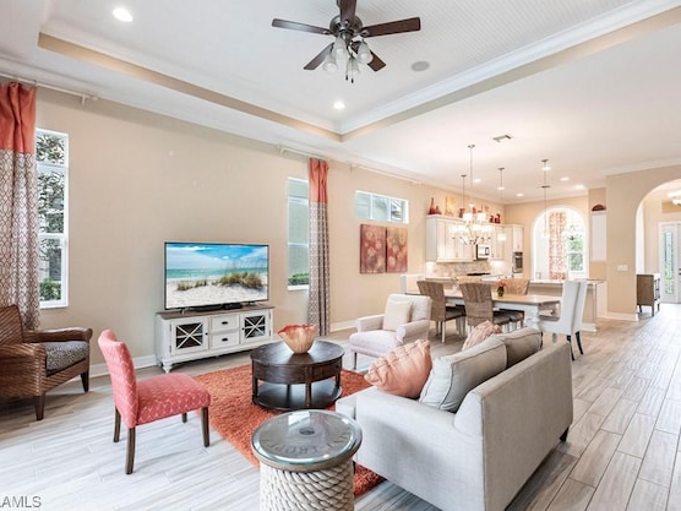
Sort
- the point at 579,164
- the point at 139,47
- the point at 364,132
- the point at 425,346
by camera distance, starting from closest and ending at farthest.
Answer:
the point at 425,346, the point at 139,47, the point at 364,132, the point at 579,164

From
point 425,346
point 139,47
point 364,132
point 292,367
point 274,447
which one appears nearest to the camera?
point 274,447

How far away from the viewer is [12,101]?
3.50m

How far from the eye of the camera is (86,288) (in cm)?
399

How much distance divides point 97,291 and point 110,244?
1.74 feet

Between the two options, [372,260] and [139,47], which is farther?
[372,260]

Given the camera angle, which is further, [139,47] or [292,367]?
[139,47]

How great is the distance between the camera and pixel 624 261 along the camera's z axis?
733 cm

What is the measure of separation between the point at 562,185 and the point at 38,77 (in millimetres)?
10039

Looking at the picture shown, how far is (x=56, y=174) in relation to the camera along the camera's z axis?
3916mm

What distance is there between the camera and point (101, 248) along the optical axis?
4081 mm

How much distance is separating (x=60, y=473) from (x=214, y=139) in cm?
399

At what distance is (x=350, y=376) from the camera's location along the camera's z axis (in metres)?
3.94

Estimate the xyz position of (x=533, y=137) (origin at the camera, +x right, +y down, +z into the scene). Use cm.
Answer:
(296, -180, 550)

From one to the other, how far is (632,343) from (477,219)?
301 cm

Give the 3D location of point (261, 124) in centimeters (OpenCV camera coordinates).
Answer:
(-107, -179, 499)

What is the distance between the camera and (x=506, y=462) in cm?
173

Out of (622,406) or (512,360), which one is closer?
(512,360)

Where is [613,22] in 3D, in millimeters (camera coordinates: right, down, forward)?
(2356, -2010, 3086)

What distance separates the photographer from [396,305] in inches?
173

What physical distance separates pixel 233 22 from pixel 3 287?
3191mm

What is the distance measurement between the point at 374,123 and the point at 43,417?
4.86 metres

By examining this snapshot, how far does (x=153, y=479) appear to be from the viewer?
2205 mm
